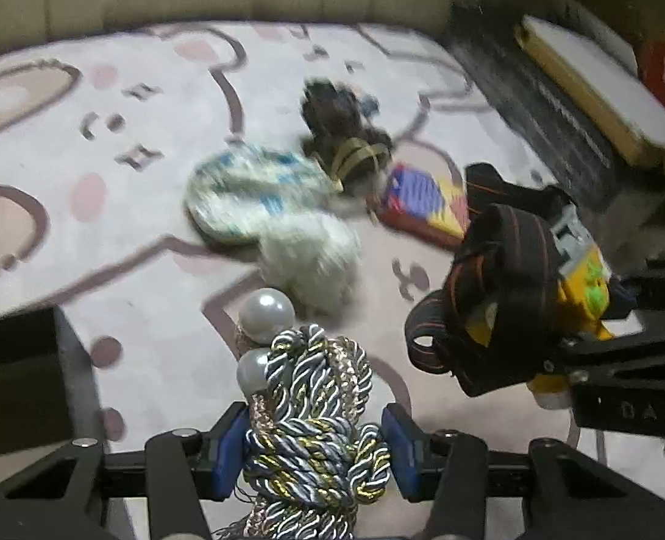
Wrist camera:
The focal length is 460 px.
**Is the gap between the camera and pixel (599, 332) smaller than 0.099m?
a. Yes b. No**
b

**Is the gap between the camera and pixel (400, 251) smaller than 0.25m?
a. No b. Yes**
a

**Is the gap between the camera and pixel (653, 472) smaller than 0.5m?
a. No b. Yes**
b

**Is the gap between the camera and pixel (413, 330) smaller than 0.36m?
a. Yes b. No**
a

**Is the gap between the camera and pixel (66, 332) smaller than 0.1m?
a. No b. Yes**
a

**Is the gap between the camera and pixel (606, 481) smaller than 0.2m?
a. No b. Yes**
b

